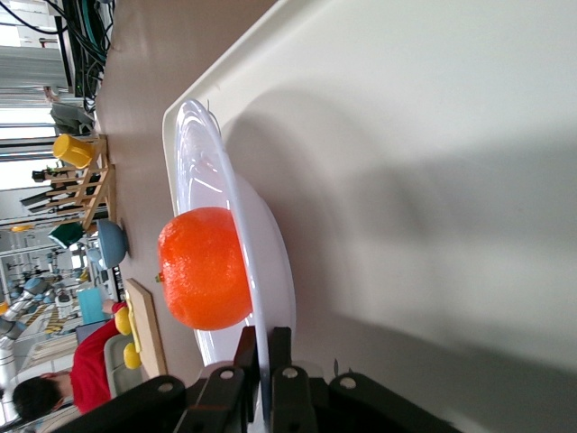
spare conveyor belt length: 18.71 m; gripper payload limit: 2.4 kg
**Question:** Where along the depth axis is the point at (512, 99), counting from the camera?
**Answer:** around 96 millimetres

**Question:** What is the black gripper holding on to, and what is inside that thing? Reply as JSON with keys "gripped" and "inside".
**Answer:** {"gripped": "white bowl", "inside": "orange fruit"}

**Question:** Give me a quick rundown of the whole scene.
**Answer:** The image is turned sideways and shows a black gripper at the rim of a white bowl with an orange fruit in it, by a large off-white tray on a brown tabletop. Further back there's a wooden rack, a blue bowl, a yellow cup-like item and some cables. A person in a red top and a robot arm are in the busy room behind.

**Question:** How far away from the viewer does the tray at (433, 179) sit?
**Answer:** around 122 millimetres

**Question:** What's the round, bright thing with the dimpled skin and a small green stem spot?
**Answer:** It's an orange citrus fruit, like a mandarin.

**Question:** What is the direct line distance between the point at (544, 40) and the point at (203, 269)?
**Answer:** around 160 millimetres

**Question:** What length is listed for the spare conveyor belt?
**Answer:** The spare conveyor belt is listed at 18.71 m.

